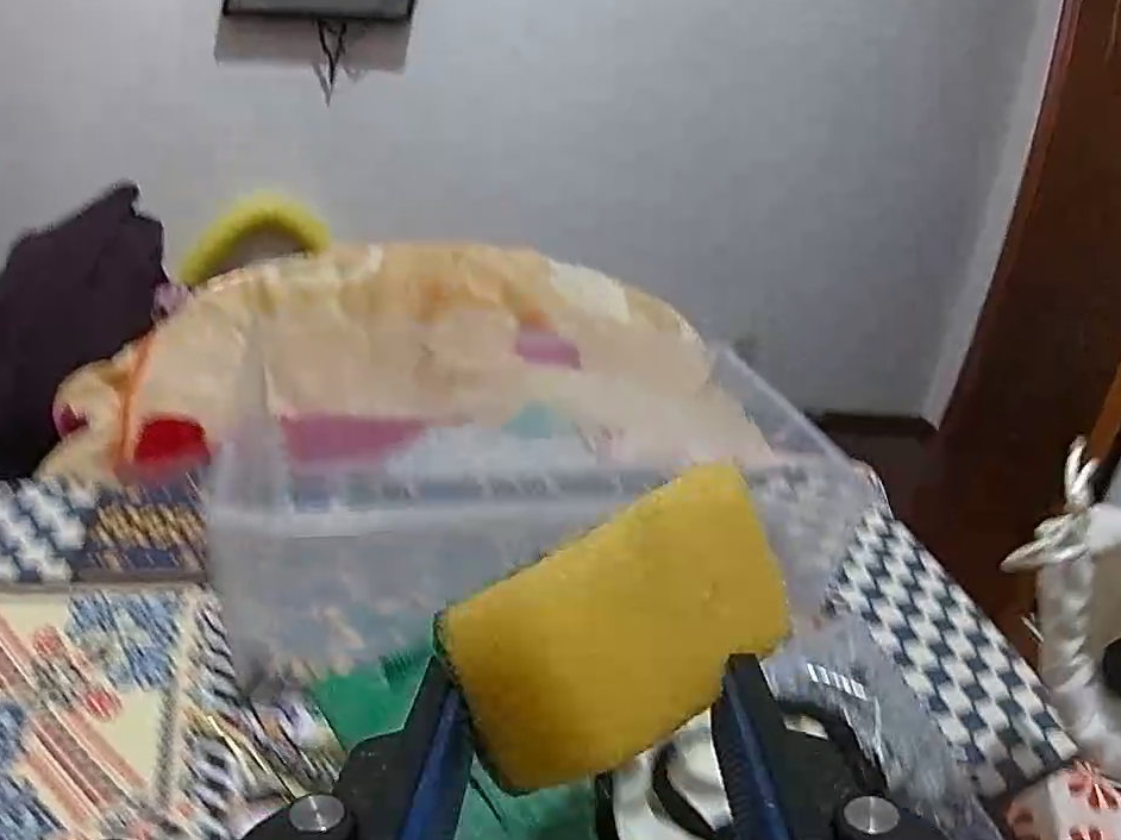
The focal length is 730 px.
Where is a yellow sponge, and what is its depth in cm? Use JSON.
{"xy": [580, 659], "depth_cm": 10.5}
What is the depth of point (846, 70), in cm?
165.7
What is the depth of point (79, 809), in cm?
17.5
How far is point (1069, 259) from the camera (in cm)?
181.0
